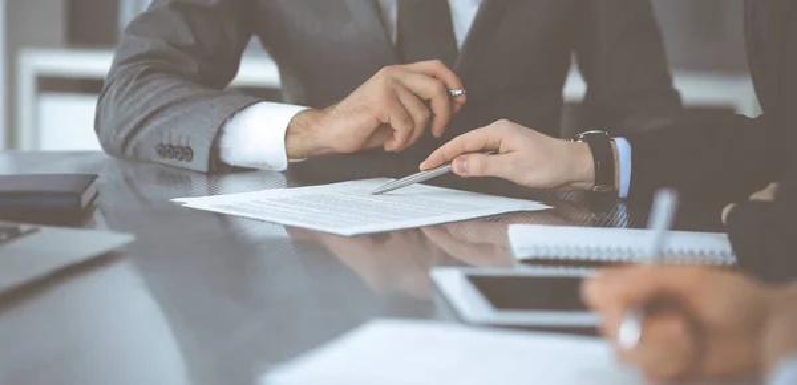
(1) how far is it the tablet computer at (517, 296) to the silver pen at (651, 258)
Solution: approximately 5.4 in
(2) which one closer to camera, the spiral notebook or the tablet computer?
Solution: the tablet computer
